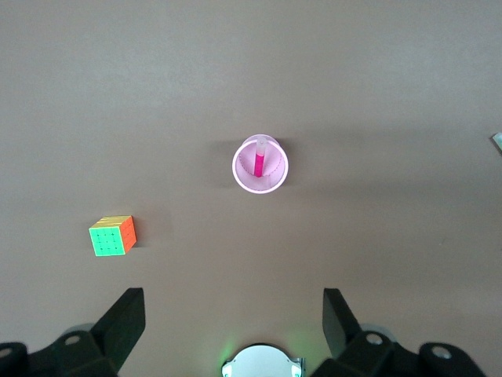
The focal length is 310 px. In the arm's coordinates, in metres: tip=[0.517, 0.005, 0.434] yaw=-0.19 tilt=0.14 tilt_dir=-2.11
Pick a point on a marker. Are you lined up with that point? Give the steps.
Marker: at (259, 164)
Spot straight below the gripper: (258, 175)
Gap right in the picture ≈ 0.002 m
Gap up in the picture ≈ 0.025 m
Picture right, in the arm's axes = (cos(yaw), sin(yaw)) = (cos(-0.19), sin(-0.19)) = (0.982, -0.189)
Picture up, in the arm's axes = (-sin(yaw), cos(yaw)) = (0.189, 0.982)
Move = gap right × picture right + gap up × picture up = 0.002 × (0.982, -0.189) + 0.025 × (0.189, 0.982) = (0.007, 0.024) m
Target = tip + move = (0.517, 0.005) + (0.007, 0.024) = (0.524, 0.029) m
Distance to move = √(0.007² + 0.024²) = 0.025 m
Lined up (within 0.02 m)? 0.025 ≥ 0.02, so no
